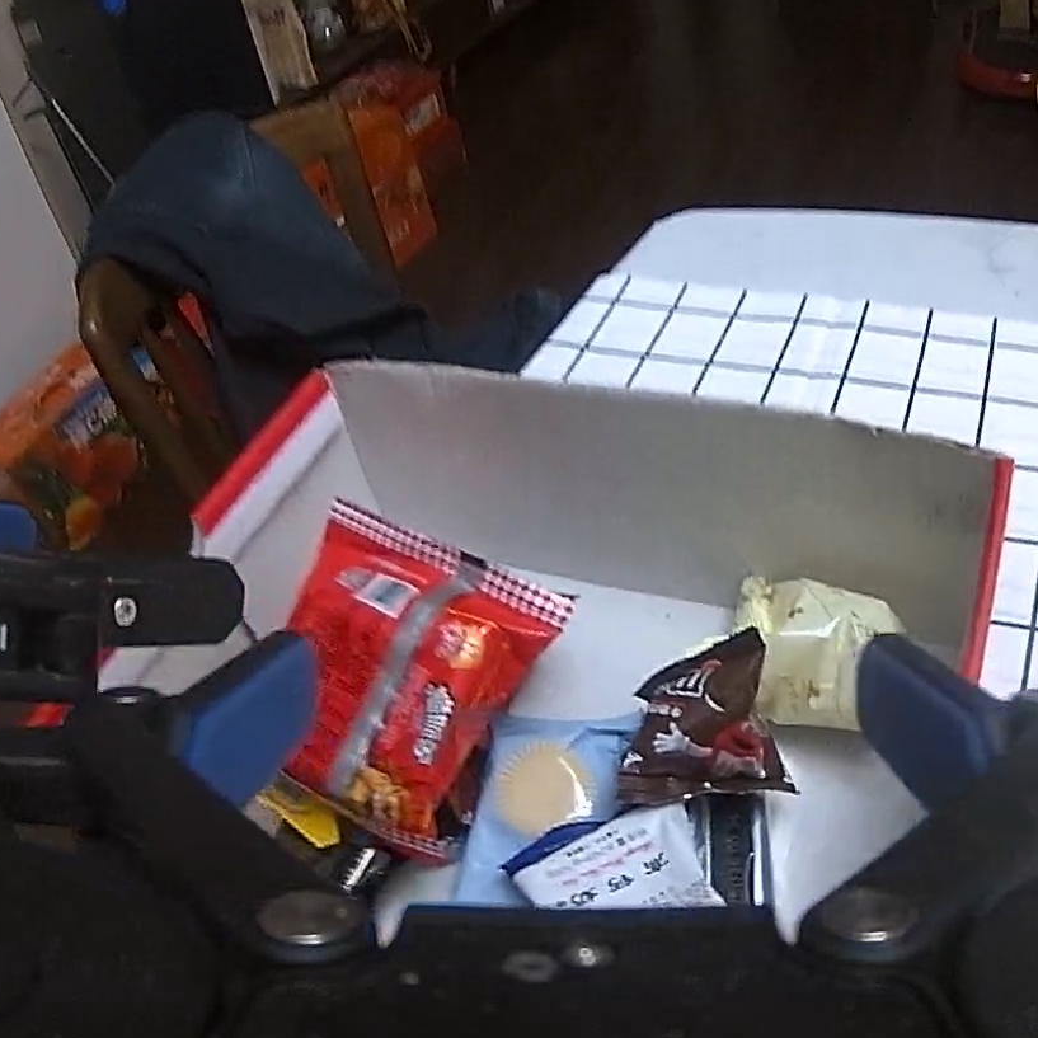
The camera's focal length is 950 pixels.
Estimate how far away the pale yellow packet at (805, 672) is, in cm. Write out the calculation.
True span ~ 5.2 cm
Opposite edges: (792, 726), (827, 583)
Span in pixels = sqrt((827 - 792)**2 + (726 - 583)**2) = 147 px
Distance = focal length * true span / span in pixels = 950 * 5.2 / 147 = 33.6 cm
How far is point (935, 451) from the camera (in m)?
0.293
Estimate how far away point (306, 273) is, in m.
0.866
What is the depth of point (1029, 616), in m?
0.356
